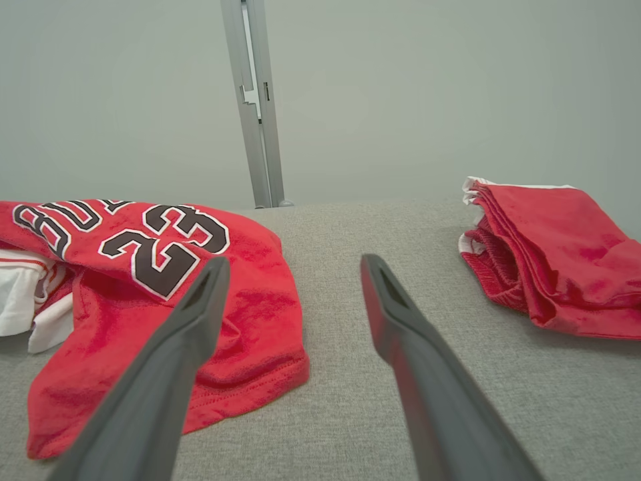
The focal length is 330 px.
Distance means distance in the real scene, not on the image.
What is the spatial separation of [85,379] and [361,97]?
22.97 inches

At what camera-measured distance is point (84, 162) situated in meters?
0.620

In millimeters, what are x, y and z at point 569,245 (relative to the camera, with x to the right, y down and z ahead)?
(192, 4, 275)

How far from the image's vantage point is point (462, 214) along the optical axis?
39.8 centimetres

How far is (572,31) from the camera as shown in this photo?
570 mm

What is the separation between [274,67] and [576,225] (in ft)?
1.632

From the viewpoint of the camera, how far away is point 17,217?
223mm

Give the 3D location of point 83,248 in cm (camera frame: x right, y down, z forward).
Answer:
(-17.6, 0.6, 22.4)

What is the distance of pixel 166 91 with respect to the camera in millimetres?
572

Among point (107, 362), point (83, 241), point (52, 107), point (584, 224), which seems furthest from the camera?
point (52, 107)

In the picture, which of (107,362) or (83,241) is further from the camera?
(83,241)

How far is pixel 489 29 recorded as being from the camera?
56.4cm

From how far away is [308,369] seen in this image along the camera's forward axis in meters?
0.213

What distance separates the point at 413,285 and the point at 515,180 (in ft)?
1.725

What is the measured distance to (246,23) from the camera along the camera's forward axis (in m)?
0.542

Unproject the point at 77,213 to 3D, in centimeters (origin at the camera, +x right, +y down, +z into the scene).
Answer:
(-20.0, -2.2, 24.7)

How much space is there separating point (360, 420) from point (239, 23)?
60.9 centimetres

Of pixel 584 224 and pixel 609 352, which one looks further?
pixel 584 224

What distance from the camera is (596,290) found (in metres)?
0.234

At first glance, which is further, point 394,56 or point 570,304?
point 394,56

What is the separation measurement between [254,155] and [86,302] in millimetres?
463

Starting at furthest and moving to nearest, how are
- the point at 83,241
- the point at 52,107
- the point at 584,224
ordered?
the point at 52,107, the point at 584,224, the point at 83,241

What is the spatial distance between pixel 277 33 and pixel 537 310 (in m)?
0.554
